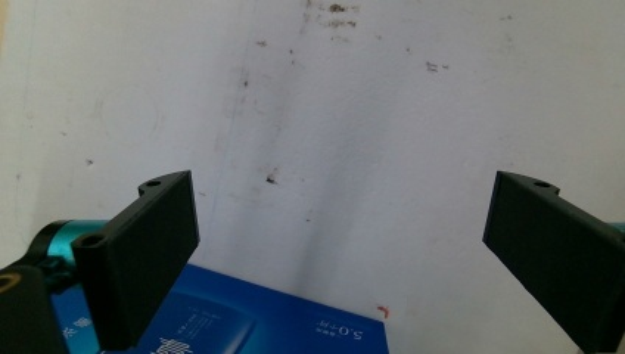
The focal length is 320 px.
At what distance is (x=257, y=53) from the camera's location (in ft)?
0.791

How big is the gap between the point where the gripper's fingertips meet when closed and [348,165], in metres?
0.131

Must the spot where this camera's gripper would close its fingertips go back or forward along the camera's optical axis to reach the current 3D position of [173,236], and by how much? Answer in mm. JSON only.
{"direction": "back", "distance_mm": 26}

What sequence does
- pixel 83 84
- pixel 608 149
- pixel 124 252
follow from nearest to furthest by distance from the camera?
pixel 124 252, pixel 608 149, pixel 83 84

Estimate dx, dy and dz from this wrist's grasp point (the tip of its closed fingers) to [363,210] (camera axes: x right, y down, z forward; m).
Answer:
(0.029, 0.018, 0.131)

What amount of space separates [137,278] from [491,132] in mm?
236

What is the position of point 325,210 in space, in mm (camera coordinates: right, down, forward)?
(9, 25, 247)

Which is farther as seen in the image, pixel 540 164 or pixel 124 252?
pixel 540 164

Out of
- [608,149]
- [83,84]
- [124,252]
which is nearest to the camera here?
[124,252]

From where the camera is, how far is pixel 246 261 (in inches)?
10.18

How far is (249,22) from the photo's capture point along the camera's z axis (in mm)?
239

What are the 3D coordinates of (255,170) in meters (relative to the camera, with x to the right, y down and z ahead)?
(-0.044, -0.005, 0.250)

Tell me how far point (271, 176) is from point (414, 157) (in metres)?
0.109

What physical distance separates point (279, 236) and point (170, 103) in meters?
0.136

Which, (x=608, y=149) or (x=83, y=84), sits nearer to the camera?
(x=608, y=149)

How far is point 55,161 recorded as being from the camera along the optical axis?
0.269 meters

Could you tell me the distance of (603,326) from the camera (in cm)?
6.3

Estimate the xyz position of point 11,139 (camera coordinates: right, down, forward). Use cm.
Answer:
(-25.7, -3.2, 27.1)

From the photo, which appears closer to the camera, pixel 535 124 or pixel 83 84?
pixel 535 124

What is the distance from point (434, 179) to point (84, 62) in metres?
0.291

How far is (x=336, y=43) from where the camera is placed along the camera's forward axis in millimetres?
234

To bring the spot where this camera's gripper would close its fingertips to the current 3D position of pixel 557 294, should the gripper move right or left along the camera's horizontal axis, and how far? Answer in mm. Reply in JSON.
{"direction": "right", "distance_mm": 48}

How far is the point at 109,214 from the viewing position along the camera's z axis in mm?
268

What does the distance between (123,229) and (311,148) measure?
18.4 cm

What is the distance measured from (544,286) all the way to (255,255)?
209 millimetres

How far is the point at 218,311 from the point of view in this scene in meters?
0.213

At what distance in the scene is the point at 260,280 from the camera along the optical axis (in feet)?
0.849
